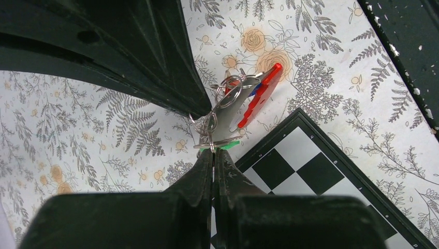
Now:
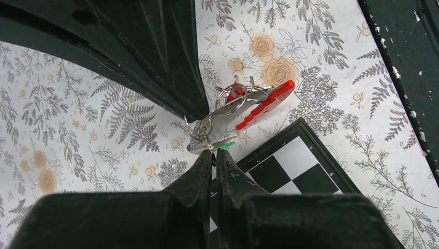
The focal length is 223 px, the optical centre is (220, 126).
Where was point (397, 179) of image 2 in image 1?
[406, 161]
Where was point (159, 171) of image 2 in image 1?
[167, 175]
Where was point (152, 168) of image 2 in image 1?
[159, 172]
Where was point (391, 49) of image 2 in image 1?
[386, 26]
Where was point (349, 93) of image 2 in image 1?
[346, 77]
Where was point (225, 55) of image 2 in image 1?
[218, 54]
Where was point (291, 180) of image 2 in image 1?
[295, 171]
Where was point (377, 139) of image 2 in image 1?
[381, 121]
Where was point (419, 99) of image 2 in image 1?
[421, 75]
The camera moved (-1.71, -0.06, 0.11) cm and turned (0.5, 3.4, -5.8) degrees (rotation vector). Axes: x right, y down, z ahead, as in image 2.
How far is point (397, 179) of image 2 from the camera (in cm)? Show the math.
Match in image 1: (406, 161)
Lens distortion: small
Corrected for the turn = (406, 161) rotated by (-0.5, -3.4, 5.8) degrees = (381, 179)
Disparity in x = 381 - 397 = -16 px
Pixels from centre = 381 - 220 = 161 px
Depth = (focal length * move right - pixels from centre * move ahead) / disparity = (223 * (-1.71) - 161 * 0.11) / (-16) = (-381.33 - 17.71) / (-16) = -399.04 / (-16) = 24.9 cm
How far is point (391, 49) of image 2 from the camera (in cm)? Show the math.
Match in image 1: (386, 26)
Lens distortion: small
Corrected for the turn = (386, 26) rotated by (-0.5, -3.4, 5.8) degrees = (374, 48)
Disparity in x = 374 - 391 = -17 px
Pixels from centre = 374 - 220 = 154 px
Depth = (focal length * move right - pixels from centre * move ahead) / disparity = (223 * (-1.71) - 154 * 0.11) / (-17) = (-381.33 - 16.94) / (-17) = -398.27 / (-17) = 23.4 cm
